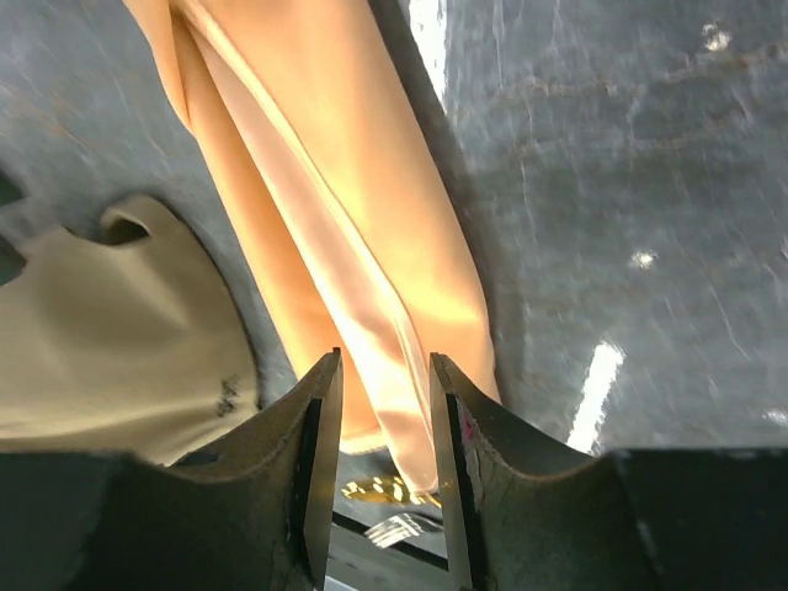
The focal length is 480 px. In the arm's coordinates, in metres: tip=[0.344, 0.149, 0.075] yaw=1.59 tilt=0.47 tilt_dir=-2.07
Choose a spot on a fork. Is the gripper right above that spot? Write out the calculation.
Fork: at (403, 526)
Going straight down, the gripper lands at: (431, 289)
Gap right in the image ≈ -0.022 m
Gap up in the image ≈ -0.241 m
Image right, in the arm's axes = (cos(yaw), sin(yaw)) = (cos(1.59), sin(1.59)) = (-0.019, 1.000)
Image up, in the arm's axes = (-sin(yaw), cos(yaw)) = (-1.000, -0.019)
Move = gap right × image right + gap up × image up = -0.022 × (-0.019, 1.000) + (-0.241) × (-1.000, -0.019) = (0.241, -0.017) m
New position = tip + move = (0.344, 0.149) + (0.241, -0.017) = (0.585, 0.132) m
Length of the move = √(0.241² + (-0.017)²) = 0.242 m
Lined up (within 0.02 m)? 0.242 ≥ 0.02, so no
